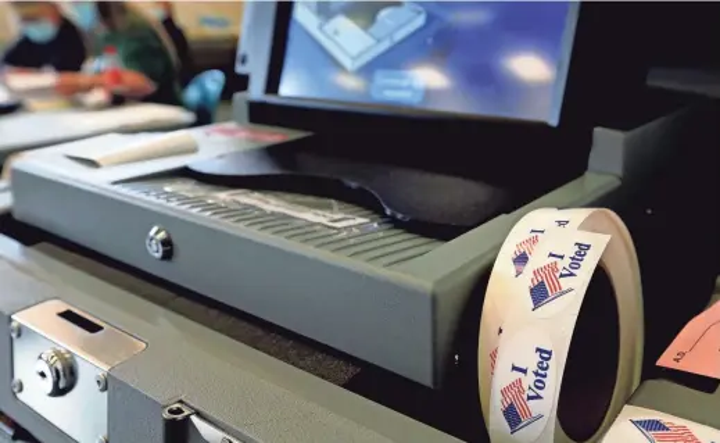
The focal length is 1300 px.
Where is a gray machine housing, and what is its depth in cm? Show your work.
Location: (301, 270)
Opposite edges: (13, 209), (645, 175)
Size in the image = sqrt((645 - 13)^2 + (209 - 175)^2) = 633 px
Real size ≈ 40.1 cm
Depth = focal length * real size / size in the image = 1300 * 40.1 / 633 = 82.4 cm
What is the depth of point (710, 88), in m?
1.055
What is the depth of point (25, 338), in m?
0.850
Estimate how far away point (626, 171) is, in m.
0.916
